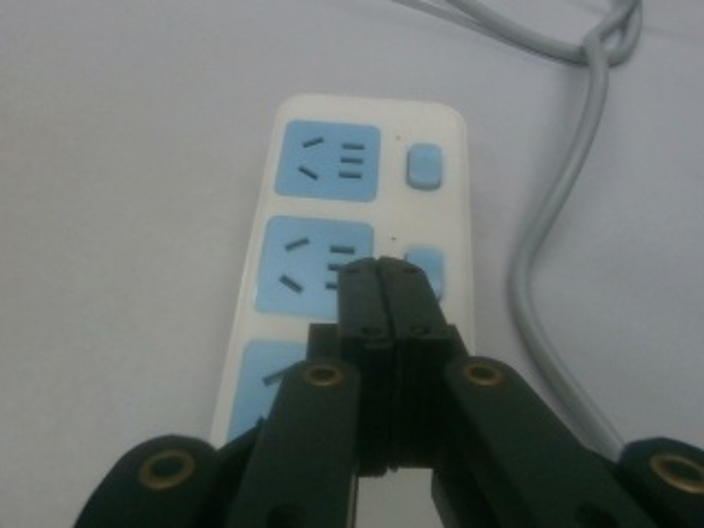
Input: Which of the spot at pixel (619, 47) and the spot at pixel (60, 287) is at the greater distance from the camera?
Output: the spot at pixel (619, 47)
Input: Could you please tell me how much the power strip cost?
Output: Sorry, the photo can't show its price.
Input: Estimate depth: the spot at pixel (328, 238). In centimetres, please.
Output: 15.3 cm
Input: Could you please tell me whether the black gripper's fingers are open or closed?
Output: The gripper's fingers are closed together.
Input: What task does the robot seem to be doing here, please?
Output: Possibly pressing a power strip switch.
Input: I need to know if the power strip seen at (331, 166) is closer than 10 cm to the camera.
Output: no
Input: Between the spot at pixel (619, 47) and the power strip seen at (331, 166), how far is it? In centimetres, please.
Output: 17.4 cm
